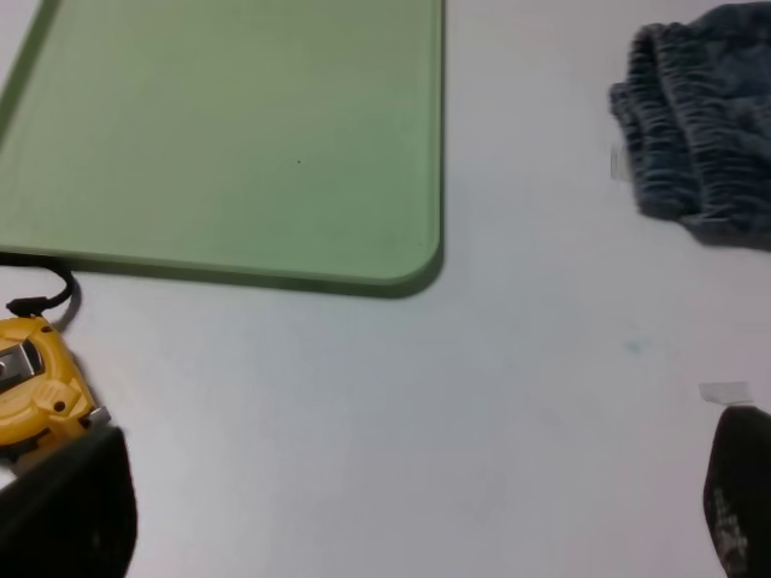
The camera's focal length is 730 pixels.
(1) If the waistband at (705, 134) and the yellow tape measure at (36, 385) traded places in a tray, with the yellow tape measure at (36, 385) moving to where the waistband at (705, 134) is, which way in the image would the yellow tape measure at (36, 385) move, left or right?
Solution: right
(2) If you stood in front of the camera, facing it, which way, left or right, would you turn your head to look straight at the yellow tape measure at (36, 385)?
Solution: right
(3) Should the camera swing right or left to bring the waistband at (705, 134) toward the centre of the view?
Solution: right
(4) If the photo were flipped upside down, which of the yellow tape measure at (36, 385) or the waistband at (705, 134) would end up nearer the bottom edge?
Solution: the waistband
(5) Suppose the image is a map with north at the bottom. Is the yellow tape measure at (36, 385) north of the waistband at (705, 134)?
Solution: yes
